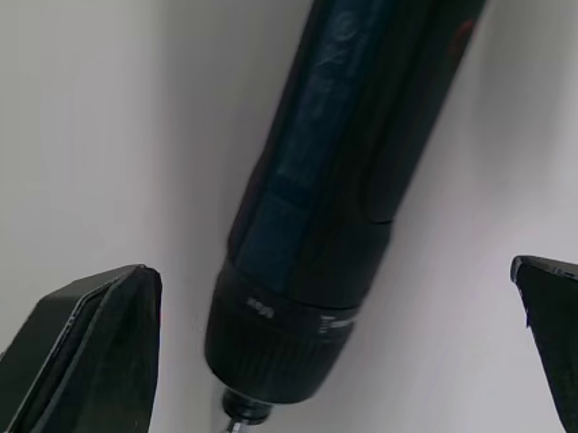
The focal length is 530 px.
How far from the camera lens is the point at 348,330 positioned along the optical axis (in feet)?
0.45

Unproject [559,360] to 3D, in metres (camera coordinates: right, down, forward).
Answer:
(0.045, 0.024, 0.085)

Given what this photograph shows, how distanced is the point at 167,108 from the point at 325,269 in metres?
0.08

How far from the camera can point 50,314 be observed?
7.1 centimetres

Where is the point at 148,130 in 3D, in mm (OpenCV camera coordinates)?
(-44, -27, 169)

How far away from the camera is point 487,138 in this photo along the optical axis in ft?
0.45

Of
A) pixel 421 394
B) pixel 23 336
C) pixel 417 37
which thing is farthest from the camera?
pixel 421 394

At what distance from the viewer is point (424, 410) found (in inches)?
6.18

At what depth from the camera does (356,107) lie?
0.11m

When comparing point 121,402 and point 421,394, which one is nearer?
point 121,402

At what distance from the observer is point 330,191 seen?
11.3 centimetres

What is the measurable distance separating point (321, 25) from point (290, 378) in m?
0.08

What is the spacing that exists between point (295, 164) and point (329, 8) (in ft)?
0.11

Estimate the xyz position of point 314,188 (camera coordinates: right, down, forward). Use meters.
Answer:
(0.006, -0.006, 0.114)

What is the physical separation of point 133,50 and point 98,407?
0.409 ft

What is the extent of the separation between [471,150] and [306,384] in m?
0.07

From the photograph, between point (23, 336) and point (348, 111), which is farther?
point (348, 111)

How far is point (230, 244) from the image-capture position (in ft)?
0.44

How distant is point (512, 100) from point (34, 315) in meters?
0.12

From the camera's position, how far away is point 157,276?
110mm

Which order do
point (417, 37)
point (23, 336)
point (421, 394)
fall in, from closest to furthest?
point (23, 336) < point (417, 37) < point (421, 394)

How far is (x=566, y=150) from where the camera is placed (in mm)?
132

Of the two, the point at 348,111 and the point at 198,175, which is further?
the point at 198,175
